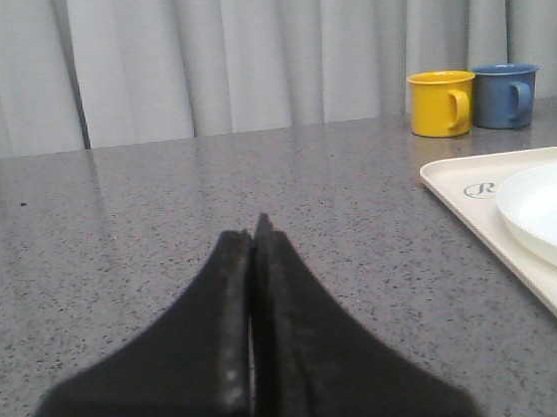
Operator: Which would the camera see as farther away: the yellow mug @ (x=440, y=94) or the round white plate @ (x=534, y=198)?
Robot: the yellow mug
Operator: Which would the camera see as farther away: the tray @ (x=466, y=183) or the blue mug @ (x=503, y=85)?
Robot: the blue mug
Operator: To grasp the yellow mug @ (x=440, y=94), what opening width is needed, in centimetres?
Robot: 7.0 cm
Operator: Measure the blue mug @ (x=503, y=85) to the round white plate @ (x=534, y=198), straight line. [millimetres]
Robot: 245 mm
